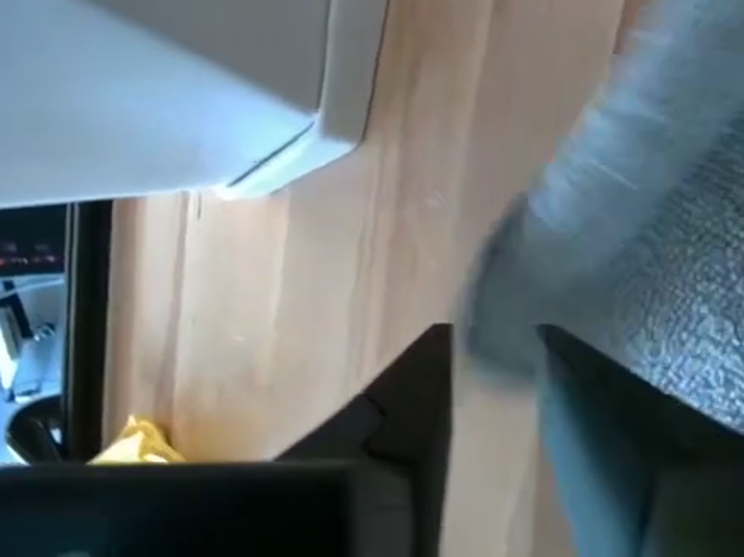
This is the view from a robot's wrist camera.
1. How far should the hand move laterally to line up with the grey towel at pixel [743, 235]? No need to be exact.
60 mm right
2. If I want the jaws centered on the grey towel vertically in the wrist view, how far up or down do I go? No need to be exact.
15 mm up
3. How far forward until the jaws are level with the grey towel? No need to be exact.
29 mm
